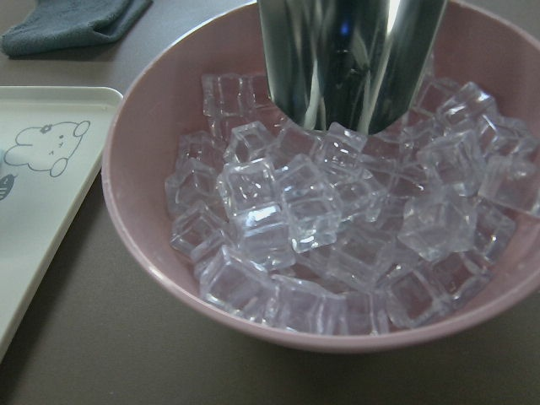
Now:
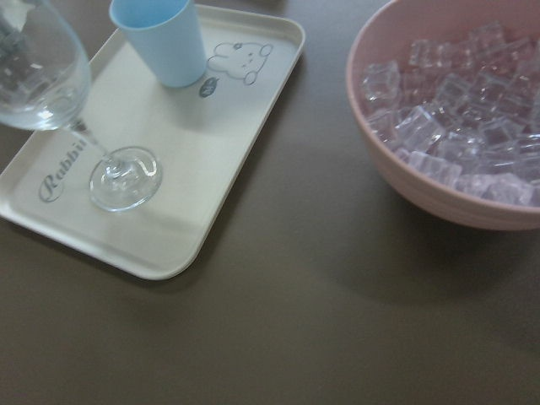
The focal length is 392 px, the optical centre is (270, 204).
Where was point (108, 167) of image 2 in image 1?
out of view
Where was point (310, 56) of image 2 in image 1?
hidden
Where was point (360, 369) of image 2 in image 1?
out of view
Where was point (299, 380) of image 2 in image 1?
out of view
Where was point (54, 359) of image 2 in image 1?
out of view
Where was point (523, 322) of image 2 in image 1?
out of view
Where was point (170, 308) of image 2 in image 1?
out of view
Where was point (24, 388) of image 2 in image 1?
out of view
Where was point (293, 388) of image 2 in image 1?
out of view
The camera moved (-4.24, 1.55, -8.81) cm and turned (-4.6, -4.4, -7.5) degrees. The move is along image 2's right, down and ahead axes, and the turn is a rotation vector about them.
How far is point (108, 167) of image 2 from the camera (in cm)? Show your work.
Match in image 1: out of view, so can't triangulate
Depth by eye ≈ 37.6 cm
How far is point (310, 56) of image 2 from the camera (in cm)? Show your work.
Match in image 1: hidden, so can't triangulate
Depth by eye ≈ 42.2 cm
